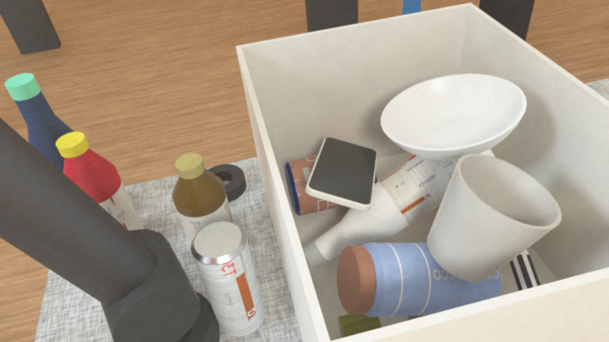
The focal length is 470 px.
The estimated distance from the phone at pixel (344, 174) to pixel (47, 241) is 0.302 m.
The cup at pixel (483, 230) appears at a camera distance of 0.362 m.
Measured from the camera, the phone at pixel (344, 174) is 0.526 m away.
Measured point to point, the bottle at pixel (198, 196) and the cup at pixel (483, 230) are 0.304 m apart.
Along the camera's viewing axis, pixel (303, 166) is 0.601 m out.
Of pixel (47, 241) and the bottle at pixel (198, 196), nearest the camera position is pixel (47, 241).
